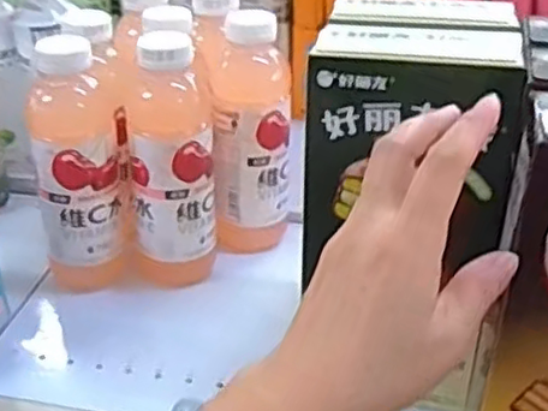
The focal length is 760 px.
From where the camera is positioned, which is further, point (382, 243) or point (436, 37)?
point (436, 37)

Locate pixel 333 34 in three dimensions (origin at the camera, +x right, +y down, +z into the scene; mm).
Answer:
(33, -96, 439)

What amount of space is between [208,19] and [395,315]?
42.1cm

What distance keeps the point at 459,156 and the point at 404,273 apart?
2.13 inches

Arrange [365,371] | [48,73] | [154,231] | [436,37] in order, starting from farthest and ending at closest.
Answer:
1. [154,231]
2. [48,73]
3. [436,37]
4. [365,371]

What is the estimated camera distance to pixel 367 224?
12.76 inches

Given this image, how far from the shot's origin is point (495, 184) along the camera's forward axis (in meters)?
0.431

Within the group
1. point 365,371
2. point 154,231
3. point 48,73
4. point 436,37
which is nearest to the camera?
point 365,371

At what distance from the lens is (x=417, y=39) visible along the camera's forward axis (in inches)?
16.85

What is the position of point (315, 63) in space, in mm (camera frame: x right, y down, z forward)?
(22, -77, 420)

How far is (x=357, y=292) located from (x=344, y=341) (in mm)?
20

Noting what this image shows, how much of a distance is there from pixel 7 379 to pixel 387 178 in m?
0.349

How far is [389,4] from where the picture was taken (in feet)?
1.601

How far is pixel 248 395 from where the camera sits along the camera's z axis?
306 mm

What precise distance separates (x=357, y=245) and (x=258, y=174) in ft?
1.069

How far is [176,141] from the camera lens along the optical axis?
57.2 cm

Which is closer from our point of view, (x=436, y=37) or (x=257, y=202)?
(x=436, y=37)

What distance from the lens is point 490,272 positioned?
333 millimetres

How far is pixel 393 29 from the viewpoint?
438mm

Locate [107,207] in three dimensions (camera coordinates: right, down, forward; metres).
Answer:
(-0.131, 0.001, 0.592)

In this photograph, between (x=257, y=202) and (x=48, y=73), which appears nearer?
(x=48, y=73)

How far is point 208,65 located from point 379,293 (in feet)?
1.254

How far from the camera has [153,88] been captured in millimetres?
562
